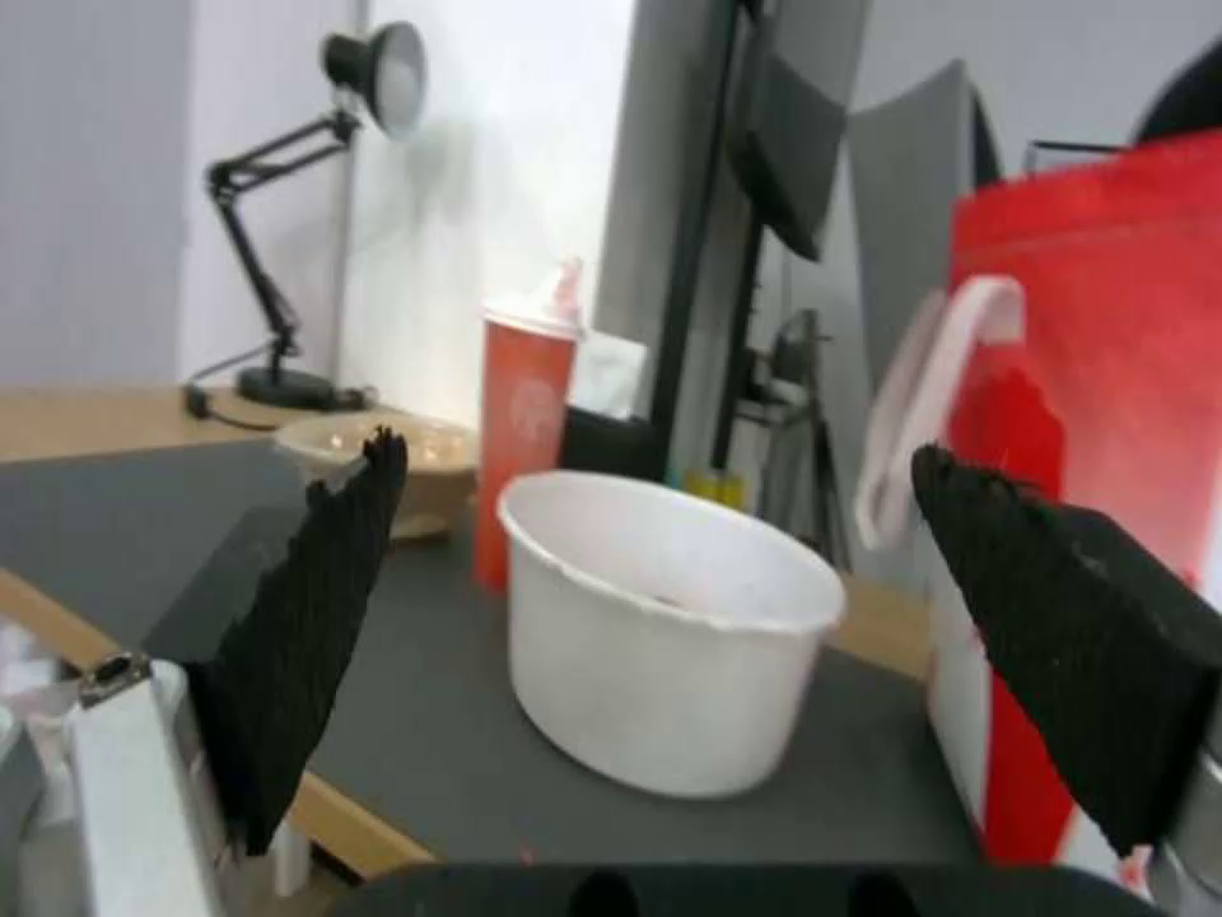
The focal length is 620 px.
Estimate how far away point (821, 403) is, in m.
2.662
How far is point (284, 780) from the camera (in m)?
0.082
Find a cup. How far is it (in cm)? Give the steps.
Pixel: (528, 352)
Edges: (481, 450), (558, 453)
Span in pixels = sqrt((558 - 481)^2 + (453 - 450)^2) = 77 px
Physical span: about 6.3 cm
Distance from the camera = focal length * physical span / span in pixels = 620 * 6.3 / 77 = 50.7 cm
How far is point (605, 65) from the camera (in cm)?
92.9
